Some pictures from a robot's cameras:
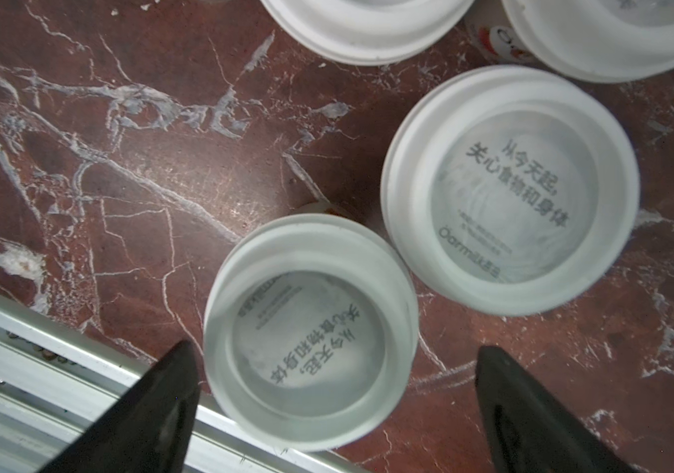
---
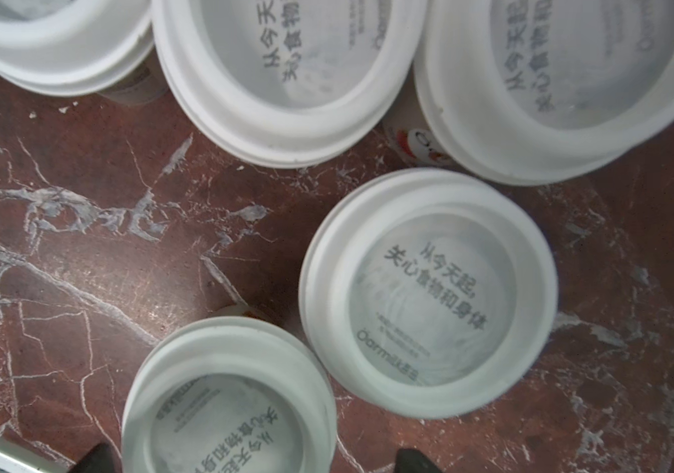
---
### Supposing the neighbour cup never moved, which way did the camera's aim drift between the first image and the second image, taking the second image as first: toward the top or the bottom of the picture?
the bottom

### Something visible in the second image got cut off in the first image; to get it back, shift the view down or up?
up

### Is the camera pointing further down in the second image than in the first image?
no

